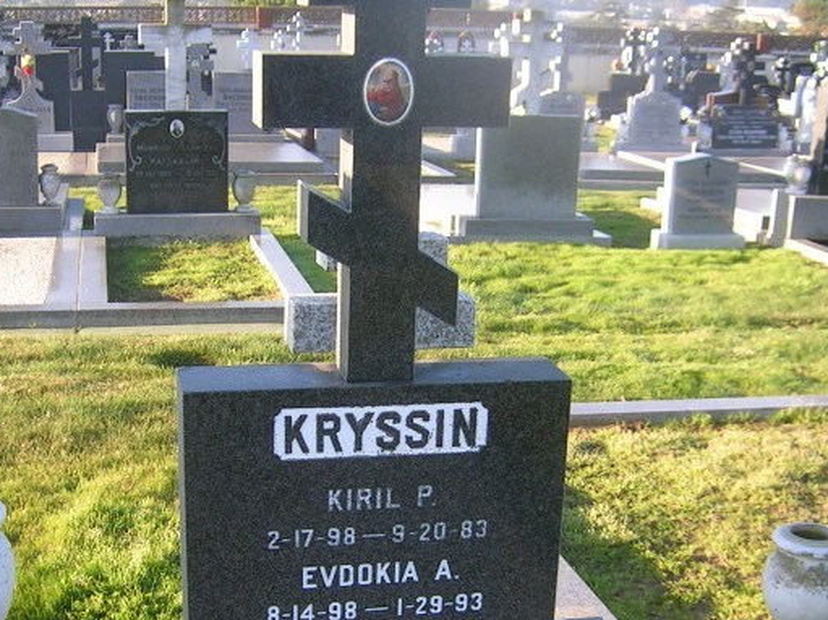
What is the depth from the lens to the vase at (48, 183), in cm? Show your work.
Edge pixels: (48, 163), (52, 204)
True size across the line of sight: about 28.2 cm
Apparent size = sqrt((52 - 48)^2 + (204 - 163)^2) = 41 px
Focal length: about 1310 px
Distance from the camera = focal length * true size / apparent size = 1310 * 28.2 / 41 = 901.0 cm
